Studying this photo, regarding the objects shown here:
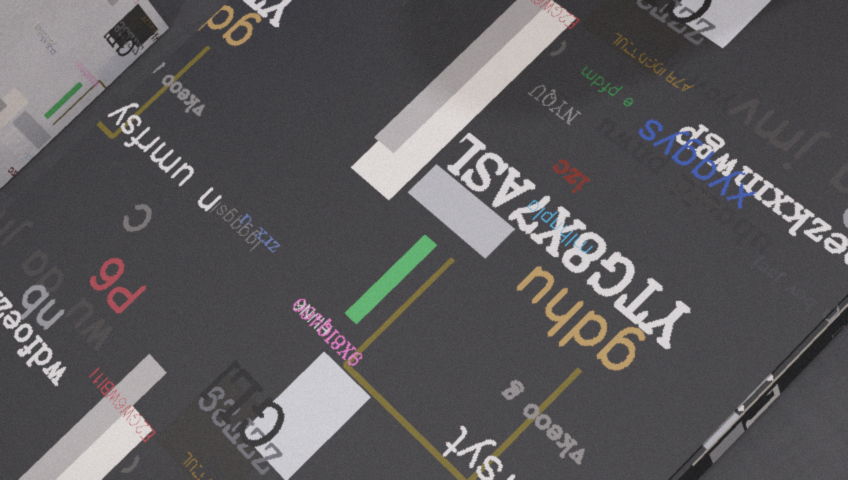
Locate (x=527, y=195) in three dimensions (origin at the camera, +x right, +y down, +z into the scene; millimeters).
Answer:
(22, -9, 329)

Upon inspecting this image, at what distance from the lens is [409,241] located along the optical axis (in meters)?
0.333

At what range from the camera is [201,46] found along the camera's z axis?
37.7 centimetres

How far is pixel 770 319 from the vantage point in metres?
0.300

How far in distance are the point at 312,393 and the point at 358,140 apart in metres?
0.061

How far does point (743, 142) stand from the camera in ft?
1.049

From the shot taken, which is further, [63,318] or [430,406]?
[63,318]

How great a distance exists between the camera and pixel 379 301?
1.078 ft

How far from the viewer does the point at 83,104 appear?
1.277 ft

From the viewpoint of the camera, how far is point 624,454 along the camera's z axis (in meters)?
0.296

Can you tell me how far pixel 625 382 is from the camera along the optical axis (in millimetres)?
303

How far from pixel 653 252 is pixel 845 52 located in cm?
5.9

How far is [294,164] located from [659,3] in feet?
0.292

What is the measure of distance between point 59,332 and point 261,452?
0.201 ft

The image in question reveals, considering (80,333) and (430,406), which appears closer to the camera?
(430,406)

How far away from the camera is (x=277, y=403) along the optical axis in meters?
0.324

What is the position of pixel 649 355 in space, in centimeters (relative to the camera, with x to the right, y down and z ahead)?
(4.4, 2.3, 30.4)

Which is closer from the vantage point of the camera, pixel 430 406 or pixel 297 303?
pixel 430 406

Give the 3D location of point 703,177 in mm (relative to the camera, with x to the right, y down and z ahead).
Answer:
(57, -13, 319)

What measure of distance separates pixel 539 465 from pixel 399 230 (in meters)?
0.064

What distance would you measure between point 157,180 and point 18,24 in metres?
0.049
